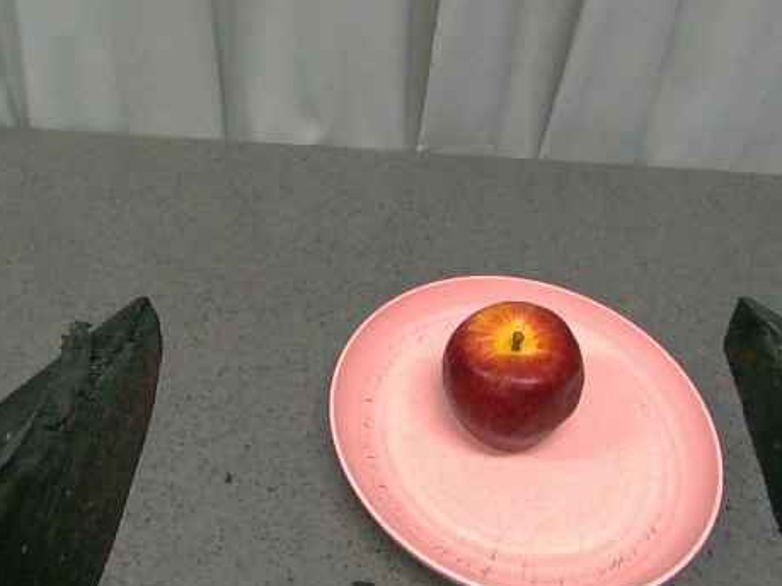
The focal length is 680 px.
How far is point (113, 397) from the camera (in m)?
0.082
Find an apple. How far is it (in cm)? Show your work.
Location: (515, 372)
Opposite edges: (482, 308), (546, 436)
Span in the image = sqrt((546 - 482)**2 + (436 - 308)**2) = 143 px
Physical span ~ 7.8 cm
Distance = focal length * physical span / span in the image = 680 * 7.8 / 143 = 37.1 cm
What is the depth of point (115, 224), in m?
0.581
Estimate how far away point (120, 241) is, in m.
0.563
